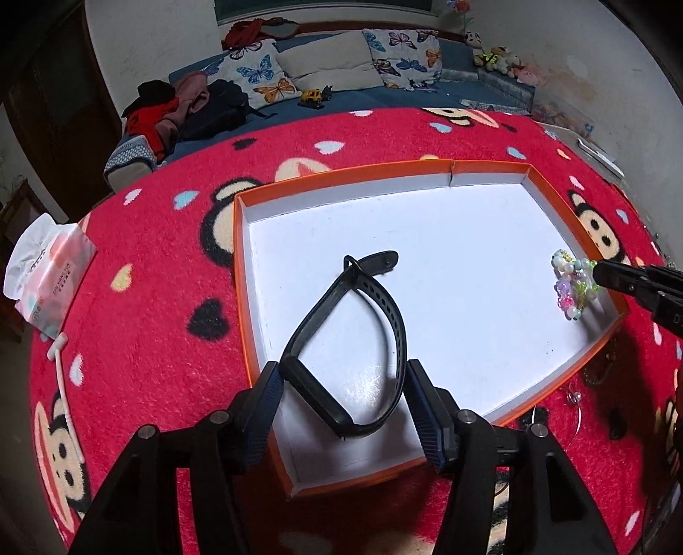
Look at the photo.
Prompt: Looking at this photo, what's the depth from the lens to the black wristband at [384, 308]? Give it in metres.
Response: Approximately 0.150 m

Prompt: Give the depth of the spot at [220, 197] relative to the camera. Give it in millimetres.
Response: Approximately 222 mm

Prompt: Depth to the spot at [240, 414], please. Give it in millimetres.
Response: Approximately 76 mm

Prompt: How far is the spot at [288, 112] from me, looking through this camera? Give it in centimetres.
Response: Approximately 101.7 cm

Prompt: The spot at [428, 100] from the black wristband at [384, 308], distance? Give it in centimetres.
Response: Approximately 152.8 cm

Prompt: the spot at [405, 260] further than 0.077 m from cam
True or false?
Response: True

